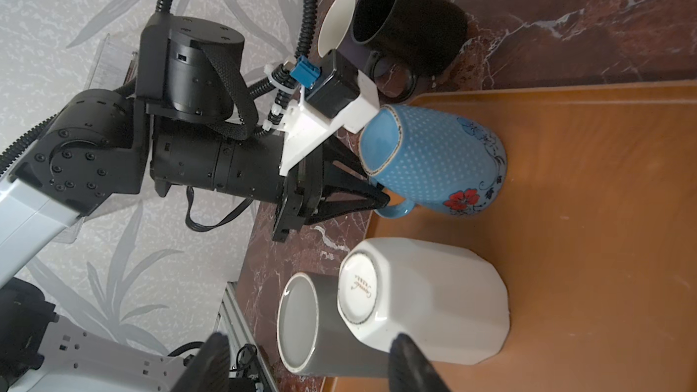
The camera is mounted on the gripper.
In the pointing direction, the distance still to close between the jaws and the black mug at 407,21 is 29.1 cm.
To point right at the black mug at 407,21, I need to shift 10.7 cm to the right and 5.0 cm up.
